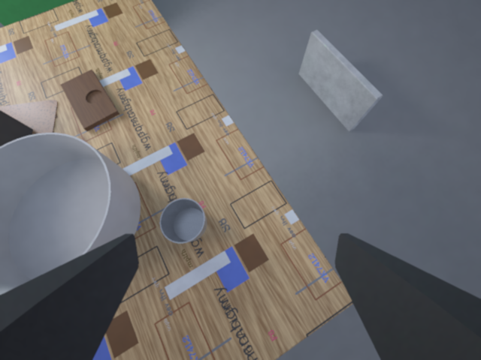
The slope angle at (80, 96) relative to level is 0 deg.
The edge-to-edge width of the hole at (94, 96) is 4 cm.
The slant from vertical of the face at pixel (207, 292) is 90 deg.
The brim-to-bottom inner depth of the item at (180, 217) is 5 cm.
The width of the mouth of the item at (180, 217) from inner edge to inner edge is 7 cm.
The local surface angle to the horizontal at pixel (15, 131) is 90 deg.
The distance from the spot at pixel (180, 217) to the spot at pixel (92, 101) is 34 cm.
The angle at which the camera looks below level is 71 deg.
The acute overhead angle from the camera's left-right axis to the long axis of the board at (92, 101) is 55 deg.
